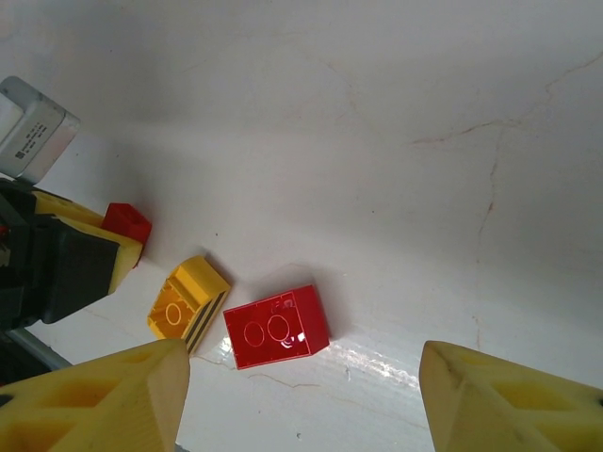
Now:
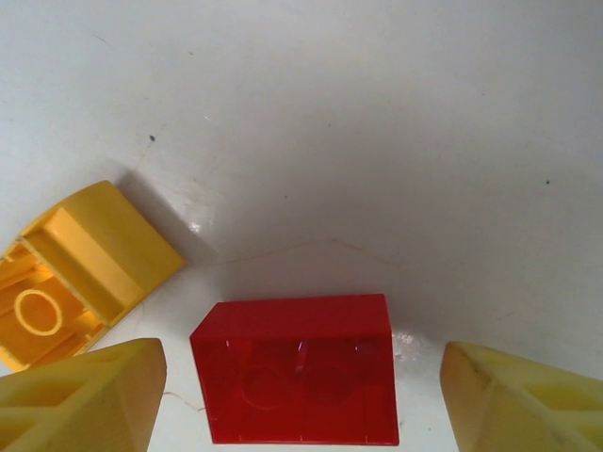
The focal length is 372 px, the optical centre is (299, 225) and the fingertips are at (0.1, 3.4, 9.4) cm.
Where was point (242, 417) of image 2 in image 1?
[248, 352]
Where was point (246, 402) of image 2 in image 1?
[248, 343]
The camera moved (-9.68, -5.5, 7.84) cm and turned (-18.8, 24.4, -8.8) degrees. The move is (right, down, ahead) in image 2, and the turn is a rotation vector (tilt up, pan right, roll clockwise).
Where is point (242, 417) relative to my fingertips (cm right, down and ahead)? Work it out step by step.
Same point in image 1: (248, 352)
Lens distortion: small
With the camera's turn undone = (248, 352) rotated by (18.8, -24.4, 8.8) degrees = (60, 211)
Parallax in y = 211 − 417 = -206 px
Pixels from centre = 211 − 225 = -14 px
Depth = (focal length × move down − pixels from centre × move ahead) / parallax = (372 × (-5.5) − (-14) × 7.84) / (-206) = (-2046 − (-109.76)) / (-206) = -1936.24 / (-206) = 9.4 cm
Right of the camera = (x − centre x) × depth / focal length = (242 − 299) × 9.4 / 372 = -1.4 cm
Down from the camera = (y − centre y) × depth / focal length = (417 − 225) × 9.4 / 372 = 4.9 cm
Offset = (right, down, depth) − fingertips = (-1.4, 4.9, 9.4) − (0.1, 3.4, 9.4) = (-1.5, 1.5, 0.0) cm
Would the fingertips close on that exact spot? maybe
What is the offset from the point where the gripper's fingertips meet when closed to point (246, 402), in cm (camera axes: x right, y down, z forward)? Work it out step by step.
Same point in image 1: (248, 343)
Lens distortion: small
With the camera's turn undone = (248, 343) rotated by (18.8, -24.4, 8.8) degrees = (60, 201)
Parallax in y = 201 − 402 = -201 px
Pixels from centre = 201 − 225 = -24 px
Depth = (focal length × move down − pixels from centre × move ahead) / parallax = (372 × (-5.5) − (-24) × 7.84) / (-201) = (-2046 − (-188.16)) / (-201) = -1857.84 / (-201) = 9.2 cm
Right of the camera = (x − centre x) × depth / focal length = (246 − 299) × 9.2 / 372 = -1.3 cm
Down from the camera = (y − centre y) × depth / focal length = (402 − 225) × 9.2 / 372 = 4.4 cm
Offset = (right, down, depth) − fingertips = (-1.3, 4.4, 9.2) − (0.1, 3.4, 9.4) = (-1.4, 1.0, -0.2) cm
Would the fingertips close on that exact spot? yes
